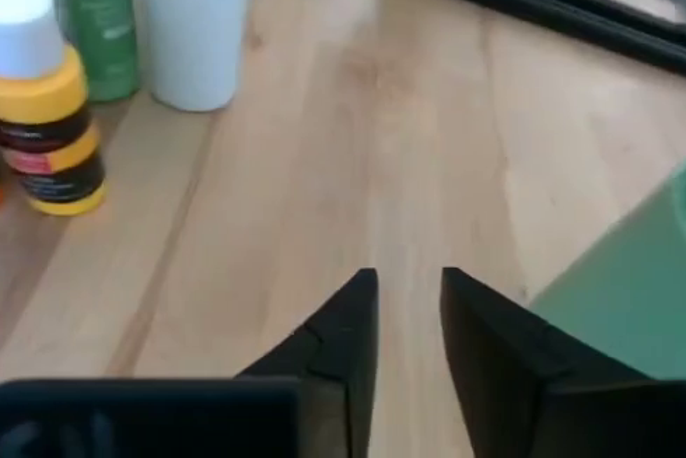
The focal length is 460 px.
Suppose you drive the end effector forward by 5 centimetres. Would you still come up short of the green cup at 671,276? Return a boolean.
False
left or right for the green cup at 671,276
right
